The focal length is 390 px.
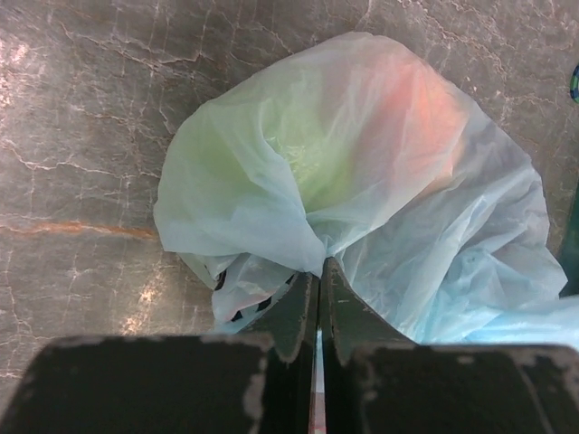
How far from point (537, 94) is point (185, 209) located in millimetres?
305

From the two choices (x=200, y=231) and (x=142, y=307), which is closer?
(x=200, y=231)

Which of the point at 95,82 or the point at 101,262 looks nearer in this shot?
the point at 95,82

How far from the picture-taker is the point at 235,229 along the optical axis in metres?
0.133

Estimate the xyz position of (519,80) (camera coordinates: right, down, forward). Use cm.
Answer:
(18.0, -10.7, 29.0)

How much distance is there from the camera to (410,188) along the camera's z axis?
150 mm

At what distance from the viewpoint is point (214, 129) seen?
14.3 centimetres

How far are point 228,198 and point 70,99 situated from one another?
100 mm

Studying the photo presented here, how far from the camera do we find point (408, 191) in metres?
0.149

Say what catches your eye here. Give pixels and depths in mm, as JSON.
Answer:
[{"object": "green fruit", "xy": [298, 155], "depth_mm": 144}]

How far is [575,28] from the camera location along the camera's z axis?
0.297 meters

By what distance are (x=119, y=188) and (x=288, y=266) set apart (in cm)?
11.6

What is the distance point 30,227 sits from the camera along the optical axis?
0.633ft

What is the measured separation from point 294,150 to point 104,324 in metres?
0.153

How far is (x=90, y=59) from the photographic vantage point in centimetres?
18.0

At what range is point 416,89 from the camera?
15.8 cm

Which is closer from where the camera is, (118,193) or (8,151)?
(8,151)

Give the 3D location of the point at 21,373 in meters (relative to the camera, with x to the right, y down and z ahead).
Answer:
(-0.137, 0.081, 0.213)
